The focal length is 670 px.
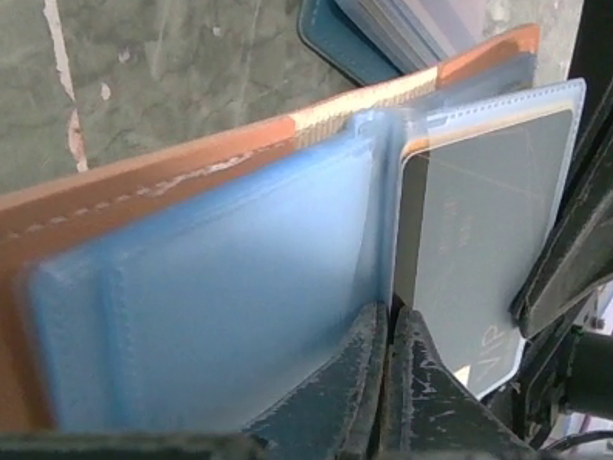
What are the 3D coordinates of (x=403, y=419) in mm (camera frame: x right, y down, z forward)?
(12, 24, 83)

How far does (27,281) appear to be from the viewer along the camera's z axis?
8.7 cm

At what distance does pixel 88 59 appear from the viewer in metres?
0.146

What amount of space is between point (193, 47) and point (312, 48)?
0.047 metres

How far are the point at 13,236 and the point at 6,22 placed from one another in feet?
0.198

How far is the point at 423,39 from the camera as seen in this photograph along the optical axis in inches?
8.92

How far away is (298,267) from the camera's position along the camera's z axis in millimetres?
118

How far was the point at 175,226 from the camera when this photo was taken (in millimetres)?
98

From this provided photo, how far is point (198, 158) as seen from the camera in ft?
0.346

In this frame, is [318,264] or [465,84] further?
[465,84]

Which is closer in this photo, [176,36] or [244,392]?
[244,392]

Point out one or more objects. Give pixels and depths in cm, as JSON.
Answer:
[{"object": "credit card", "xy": [491, 223], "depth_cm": 15.2}]

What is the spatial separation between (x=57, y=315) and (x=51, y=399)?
1.3cm

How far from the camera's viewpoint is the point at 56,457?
0.036 meters

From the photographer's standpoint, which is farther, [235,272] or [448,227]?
[448,227]

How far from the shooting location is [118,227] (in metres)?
0.096

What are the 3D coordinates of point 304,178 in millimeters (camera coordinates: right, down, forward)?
(0, -9, 114)
